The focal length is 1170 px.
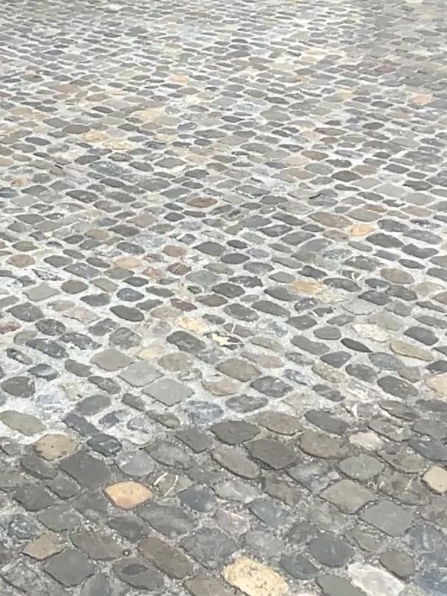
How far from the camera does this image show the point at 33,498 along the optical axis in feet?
8.20

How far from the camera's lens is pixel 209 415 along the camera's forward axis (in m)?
2.79

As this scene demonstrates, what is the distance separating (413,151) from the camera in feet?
14.4

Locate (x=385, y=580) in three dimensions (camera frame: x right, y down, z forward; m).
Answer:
(0.30, 0.53, 2.27)

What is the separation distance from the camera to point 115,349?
307 centimetres

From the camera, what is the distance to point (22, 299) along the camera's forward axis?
10.9 ft

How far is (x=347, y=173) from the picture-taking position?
4193 millimetres

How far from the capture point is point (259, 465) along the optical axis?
261 centimetres

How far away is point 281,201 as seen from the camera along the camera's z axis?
3971 millimetres

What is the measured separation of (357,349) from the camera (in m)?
3.06
